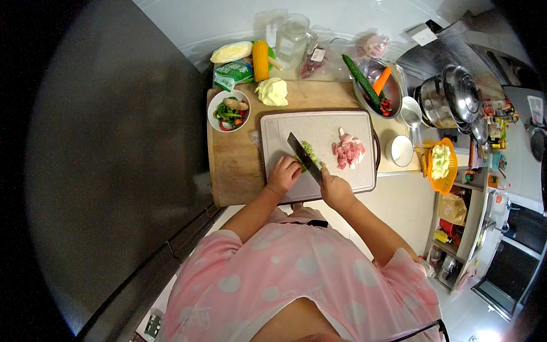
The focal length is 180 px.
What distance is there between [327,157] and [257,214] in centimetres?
29.4

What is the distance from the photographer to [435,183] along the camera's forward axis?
61.2cm

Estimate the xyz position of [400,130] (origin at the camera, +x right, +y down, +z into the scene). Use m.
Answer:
(0.496, -0.205, 0.645)

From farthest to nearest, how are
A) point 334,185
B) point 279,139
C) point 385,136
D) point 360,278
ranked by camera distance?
point 385,136
point 279,139
point 334,185
point 360,278

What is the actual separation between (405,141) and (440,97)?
10.05 inches

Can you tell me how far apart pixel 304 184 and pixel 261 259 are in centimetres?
34.2

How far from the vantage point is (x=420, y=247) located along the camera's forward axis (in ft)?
5.378

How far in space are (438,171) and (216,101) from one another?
99.3cm

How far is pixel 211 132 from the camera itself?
0.555 metres

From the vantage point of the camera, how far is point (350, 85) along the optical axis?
561 millimetres

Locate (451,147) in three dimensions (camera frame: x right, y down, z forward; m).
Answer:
(0.843, -0.154, 0.604)

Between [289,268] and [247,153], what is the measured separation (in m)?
0.411

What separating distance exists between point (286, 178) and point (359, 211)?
8.83 inches

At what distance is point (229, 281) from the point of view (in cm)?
20.3

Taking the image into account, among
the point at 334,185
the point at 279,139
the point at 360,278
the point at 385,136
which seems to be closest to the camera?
the point at 360,278

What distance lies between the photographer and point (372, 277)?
223mm

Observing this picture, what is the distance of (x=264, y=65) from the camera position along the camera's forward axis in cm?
47.7

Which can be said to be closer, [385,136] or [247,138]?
[247,138]

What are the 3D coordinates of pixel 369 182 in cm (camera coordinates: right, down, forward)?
(29.3, 2.1, 59.5)

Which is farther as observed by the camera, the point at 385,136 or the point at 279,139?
the point at 385,136

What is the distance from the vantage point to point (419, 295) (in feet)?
0.590

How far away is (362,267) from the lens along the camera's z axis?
0.240 metres
